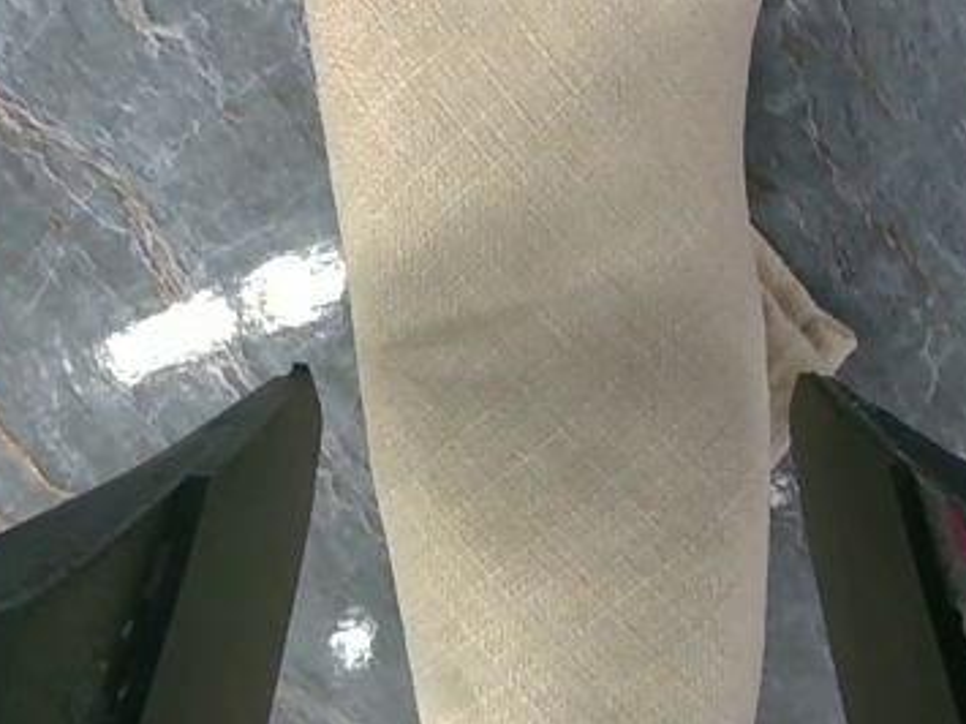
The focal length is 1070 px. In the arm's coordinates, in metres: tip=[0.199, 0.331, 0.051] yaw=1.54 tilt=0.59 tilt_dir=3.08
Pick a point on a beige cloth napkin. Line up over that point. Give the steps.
Beige cloth napkin: at (531, 4)
Going straight down, the gripper lands at: (552, 386)
Offset right in the picture ≈ -0.003 m
Offset up in the picture ≈ 0.054 m
Picture right, in the arm's axes = (cos(yaw), sin(yaw)) = (cos(1.54), sin(1.54)) = (0.031, 1.000)
Picture up, in the arm's axes = (-sin(yaw), cos(yaw)) = (-1.000, 0.031)
Move = offset right × picture right + offset up × picture up = -0.003 × (0.031, 1.000) + 0.054 × (-1.000, 0.031) = (-0.054, -0.001) m
Target = tip + move = (0.199, 0.331) + (-0.054, -0.001) = (0.145, 0.330) m
Distance to move = √((-0.054)² + (-0.001)²) = 0.054 m
Lined up already (within 0.02 m)? 0.054 ≥ 0.02, so no
